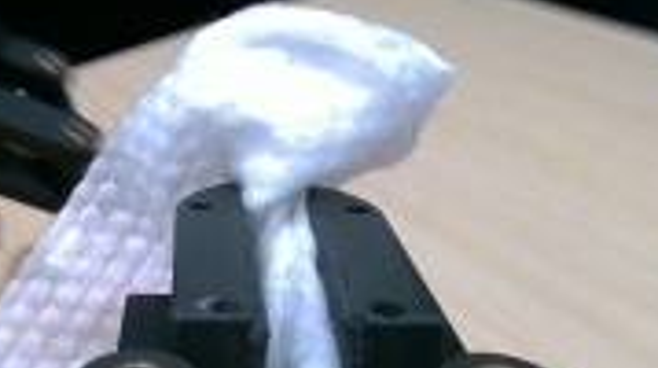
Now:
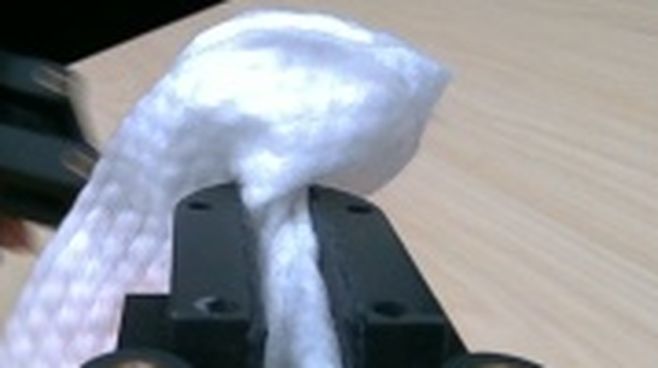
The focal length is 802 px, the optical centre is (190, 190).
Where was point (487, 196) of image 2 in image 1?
[427, 243]
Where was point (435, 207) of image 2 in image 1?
hidden
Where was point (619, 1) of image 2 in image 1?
[549, 66]
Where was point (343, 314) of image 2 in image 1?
on the gripper
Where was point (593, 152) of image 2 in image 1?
[525, 207]
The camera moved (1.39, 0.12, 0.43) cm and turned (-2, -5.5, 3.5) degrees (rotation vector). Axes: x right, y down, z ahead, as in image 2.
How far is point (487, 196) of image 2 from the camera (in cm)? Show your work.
Same point in image 1: (427, 243)
Lens distortion: small
Without the rotation = (427, 243) rotated by (2, 5.5, -3.5) degrees = (515, 199)
Shift in x = 515 - 487 = 28 px
Pixels from centre = 515 - 190 = 325 px
Depth = (focal length * move right - pixels from centre * move ahead) / shift = (802 * 1.39 - 325 * 0.43) / 28 = (1114.78 - 139.75) / 28 = 975.03 / 28 = 34.8 cm
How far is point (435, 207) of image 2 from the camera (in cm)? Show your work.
Same point in image 1: hidden, so can't triangulate
Estimated depth: about 34.7 cm
